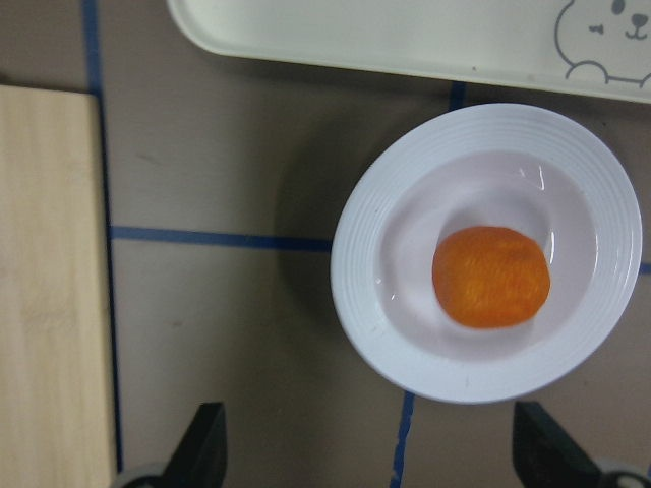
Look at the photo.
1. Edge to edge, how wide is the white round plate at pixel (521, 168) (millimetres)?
223mm
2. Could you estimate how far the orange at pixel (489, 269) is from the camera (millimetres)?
302mm
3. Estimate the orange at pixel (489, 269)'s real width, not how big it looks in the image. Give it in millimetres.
75mm
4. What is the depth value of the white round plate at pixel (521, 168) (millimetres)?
320mm
